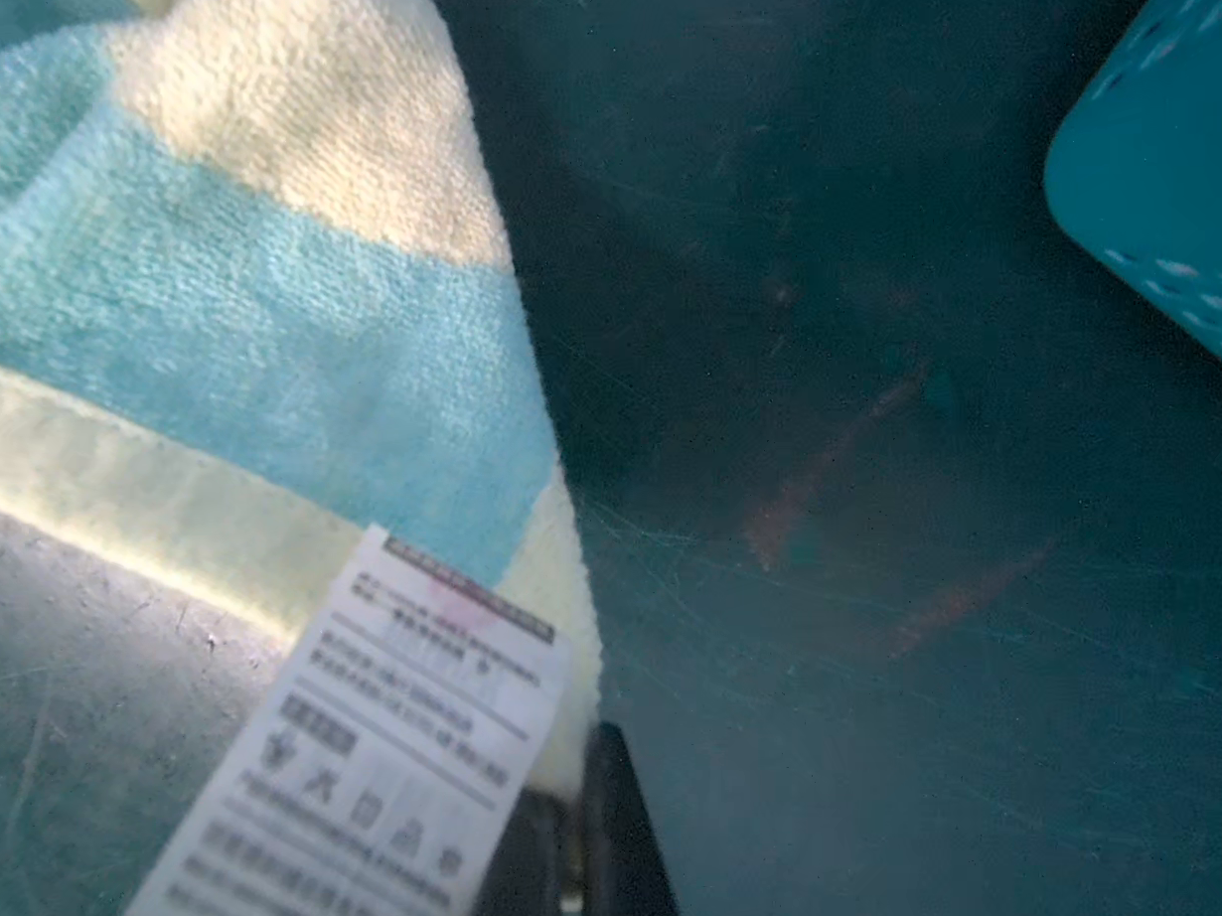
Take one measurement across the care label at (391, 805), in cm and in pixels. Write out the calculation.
True size: about 2.9 cm
Opposite edges: (247, 723), (489, 861)
Size in pixels = sqrt((489 - 247)^2 + (861 - 723)^2) = 279 px
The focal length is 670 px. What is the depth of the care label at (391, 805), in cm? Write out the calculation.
Depth = focal length * true size / size in pixels = 670 * 2.9 / 279 = 7.0 cm
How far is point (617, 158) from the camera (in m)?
0.145
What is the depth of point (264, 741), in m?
0.069
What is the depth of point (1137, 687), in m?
0.167
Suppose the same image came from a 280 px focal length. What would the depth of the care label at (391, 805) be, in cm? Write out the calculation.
Depth = focal length * true size / size in pixels = 280 * 2.9 / 279 = 2.9 cm
